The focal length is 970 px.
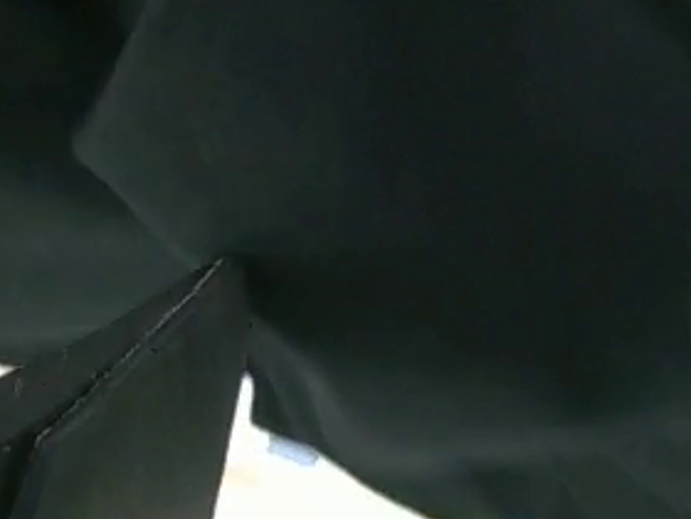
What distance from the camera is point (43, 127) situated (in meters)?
0.20

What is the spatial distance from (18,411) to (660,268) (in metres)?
0.10

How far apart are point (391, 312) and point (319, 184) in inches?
0.96

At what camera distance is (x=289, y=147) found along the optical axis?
0.500 feet

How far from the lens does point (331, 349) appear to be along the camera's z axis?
16.5cm

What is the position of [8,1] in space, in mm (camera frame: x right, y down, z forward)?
(-70, -54, 209)

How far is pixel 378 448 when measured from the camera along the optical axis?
18.1cm

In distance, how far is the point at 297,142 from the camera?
152 millimetres

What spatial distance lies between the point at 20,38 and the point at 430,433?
4.61 inches

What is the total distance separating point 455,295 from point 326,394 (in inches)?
1.23

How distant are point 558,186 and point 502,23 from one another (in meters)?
0.03

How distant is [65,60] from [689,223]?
0.13 metres

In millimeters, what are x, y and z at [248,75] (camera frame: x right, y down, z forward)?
(-15, -28, 150)

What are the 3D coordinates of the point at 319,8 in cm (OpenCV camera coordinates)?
(-0.4, -3.8, 14.6)

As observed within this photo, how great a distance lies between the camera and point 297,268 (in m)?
0.16

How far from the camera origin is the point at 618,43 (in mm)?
148

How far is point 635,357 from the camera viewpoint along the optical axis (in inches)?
6.33

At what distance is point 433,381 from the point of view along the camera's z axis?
0.17 m
